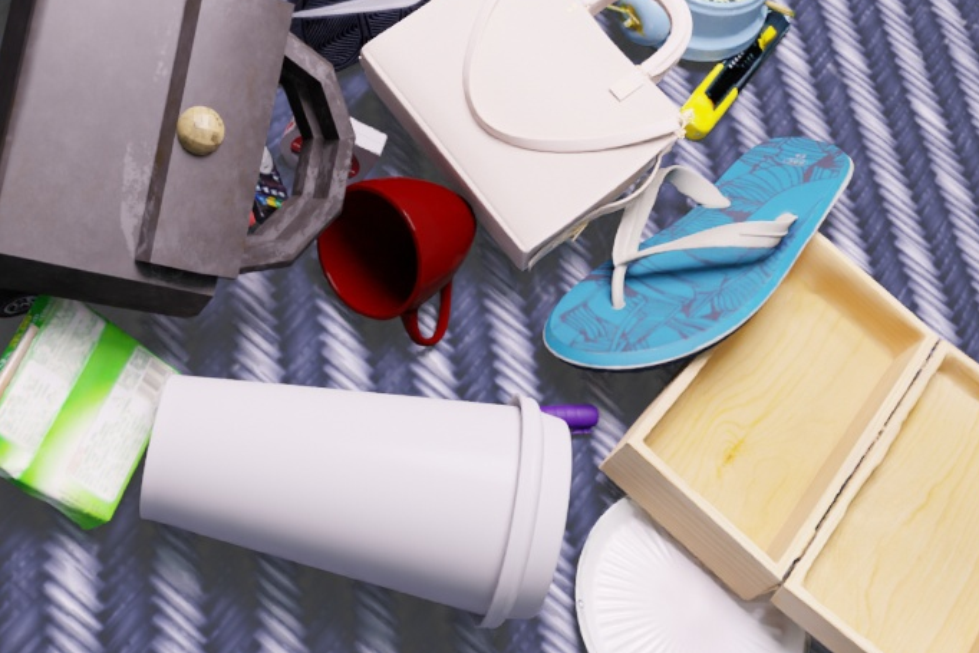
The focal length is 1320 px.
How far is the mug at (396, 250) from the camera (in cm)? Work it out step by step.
Opposite edges: (316, 240), (451, 308)
Real span across the line of sight ~ 9.6 cm
Apparent span = sqrt((451 - 316)**2 + (308 - 240)**2) = 151 px
Depth = focal length * real span / apparent span = 1320 * 9.6 / 151 = 83.9 cm
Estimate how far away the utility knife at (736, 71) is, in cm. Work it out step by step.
Opposite edges: (787, 6), (684, 135)
Real span across the line of sight ~ 12.8 cm
Apparent span = sqrt((787 - 684)**2 + (135 - 6)**2) = 165 px
Depth = focal length * real span / apparent span = 1320 * 12.8 / 165 = 102.4 cm
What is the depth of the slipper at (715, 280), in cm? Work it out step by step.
Opposite edges: (575, 366), (848, 155)
Real span across the line of sight ~ 23.3 cm
Apparent span = sqrt((848 - 575)**2 + (366 - 155)**2) = 345 px
Depth = focal length * real span / apparent span = 1320 * 23.3 / 345 = 89.1 cm
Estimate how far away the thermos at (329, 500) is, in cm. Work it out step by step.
Opposite edges: (152, 430), (565, 525)
Real span across the line of sight ~ 23.7 cm
Apparent span = sqrt((565 - 152)**2 + (525 - 430)**2) = 424 px
Depth = focal length * real span / apparent span = 1320 * 23.7 / 424 = 73.8 cm
